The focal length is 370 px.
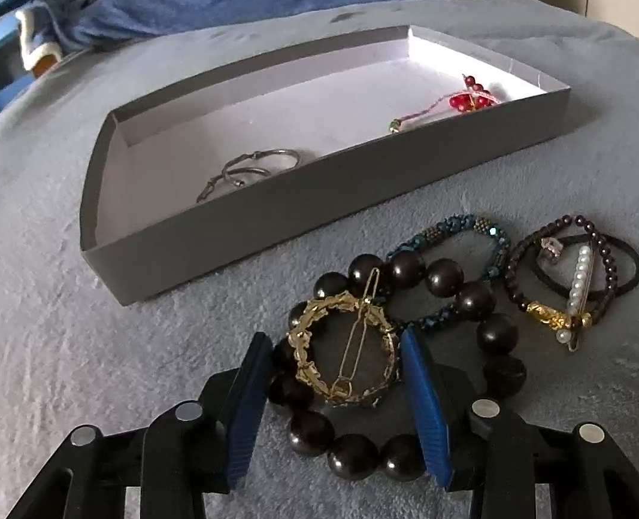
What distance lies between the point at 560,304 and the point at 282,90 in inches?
10.63

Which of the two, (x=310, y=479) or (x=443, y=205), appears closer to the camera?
(x=310, y=479)

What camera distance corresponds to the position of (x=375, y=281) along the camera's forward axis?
0.433 ft

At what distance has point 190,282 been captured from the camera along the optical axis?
158 millimetres

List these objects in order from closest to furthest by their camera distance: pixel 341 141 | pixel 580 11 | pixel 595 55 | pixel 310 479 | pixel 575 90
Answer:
pixel 310 479
pixel 341 141
pixel 575 90
pixel 595 55
pixel 580 11

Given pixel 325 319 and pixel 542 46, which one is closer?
pixel 325 319

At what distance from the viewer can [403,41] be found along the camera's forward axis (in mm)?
311

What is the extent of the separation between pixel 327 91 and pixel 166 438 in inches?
10.97

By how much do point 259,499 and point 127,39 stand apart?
0.977 m

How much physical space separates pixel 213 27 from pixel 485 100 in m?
0.753

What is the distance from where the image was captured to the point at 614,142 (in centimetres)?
19.8

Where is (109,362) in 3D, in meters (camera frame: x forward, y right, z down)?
(0.133, -0.088, 0.044)

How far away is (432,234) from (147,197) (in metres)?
0.168

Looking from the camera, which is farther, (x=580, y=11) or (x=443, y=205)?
(x=580, y=11)

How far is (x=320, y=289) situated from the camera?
134 millimetres

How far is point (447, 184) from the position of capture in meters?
0.182

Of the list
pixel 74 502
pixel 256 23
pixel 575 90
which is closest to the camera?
pixel 74 502

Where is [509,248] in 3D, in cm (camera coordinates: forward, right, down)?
(14.5, 8.2, -0.5)

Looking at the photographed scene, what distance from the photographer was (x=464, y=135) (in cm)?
16.7

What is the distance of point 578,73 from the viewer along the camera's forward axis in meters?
0.297

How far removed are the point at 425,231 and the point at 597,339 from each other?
0.087 meters

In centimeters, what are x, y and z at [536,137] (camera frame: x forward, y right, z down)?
(19.5, 13.7, -7.7)

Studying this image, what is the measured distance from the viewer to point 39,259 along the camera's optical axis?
7.35 inches
